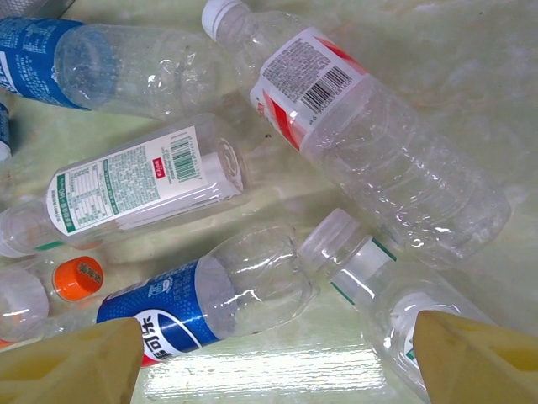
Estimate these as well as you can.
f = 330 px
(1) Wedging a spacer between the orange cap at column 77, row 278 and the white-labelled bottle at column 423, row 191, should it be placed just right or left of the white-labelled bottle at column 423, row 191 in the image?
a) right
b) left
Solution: b
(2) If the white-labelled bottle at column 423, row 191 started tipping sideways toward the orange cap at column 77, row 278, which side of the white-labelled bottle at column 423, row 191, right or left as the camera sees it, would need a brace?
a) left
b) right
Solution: a
